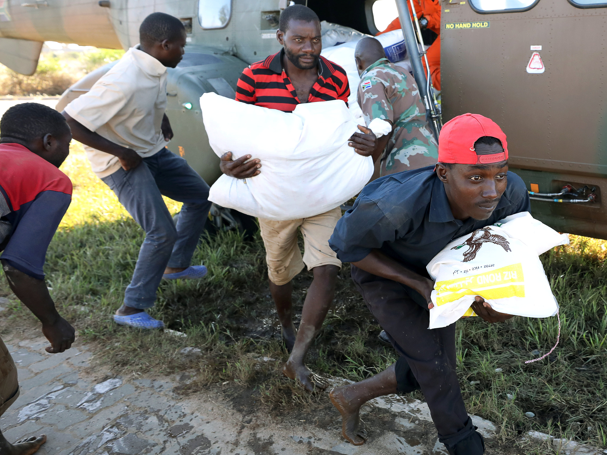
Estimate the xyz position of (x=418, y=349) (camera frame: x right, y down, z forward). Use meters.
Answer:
(0.44, 0.47, 2.06)

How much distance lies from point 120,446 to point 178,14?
4218 mm

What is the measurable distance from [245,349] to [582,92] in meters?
2.49

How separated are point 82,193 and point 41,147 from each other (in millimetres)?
4855

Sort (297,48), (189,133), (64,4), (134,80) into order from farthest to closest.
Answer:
(64,4), (189,133), (134,80), (297,48)

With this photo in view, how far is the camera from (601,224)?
10.8 feet

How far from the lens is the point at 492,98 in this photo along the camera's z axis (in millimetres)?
3401

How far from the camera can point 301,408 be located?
2.73m

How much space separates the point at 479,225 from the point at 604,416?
1.32 meters

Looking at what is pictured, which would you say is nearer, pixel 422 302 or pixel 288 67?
pixel 422 302

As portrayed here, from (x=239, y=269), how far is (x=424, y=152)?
2150 millimetres

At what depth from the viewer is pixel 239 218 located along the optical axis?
16.6 ft

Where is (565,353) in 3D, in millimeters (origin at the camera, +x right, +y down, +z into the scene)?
(1517, 729, 3126)

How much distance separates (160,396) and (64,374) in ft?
2.27

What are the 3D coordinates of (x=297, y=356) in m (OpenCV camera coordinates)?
(-0.03, 0.68, 2.84)

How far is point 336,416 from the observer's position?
8.70 feet

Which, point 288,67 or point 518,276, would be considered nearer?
point 518,276

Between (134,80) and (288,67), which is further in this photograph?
(134,80)

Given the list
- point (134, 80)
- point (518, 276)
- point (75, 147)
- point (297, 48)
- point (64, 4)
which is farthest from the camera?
point (75, 147)

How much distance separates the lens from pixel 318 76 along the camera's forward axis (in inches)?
113

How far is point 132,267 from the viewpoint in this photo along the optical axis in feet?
15.1

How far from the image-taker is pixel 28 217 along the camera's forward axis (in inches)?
80.9

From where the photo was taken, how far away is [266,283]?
14.5 feet
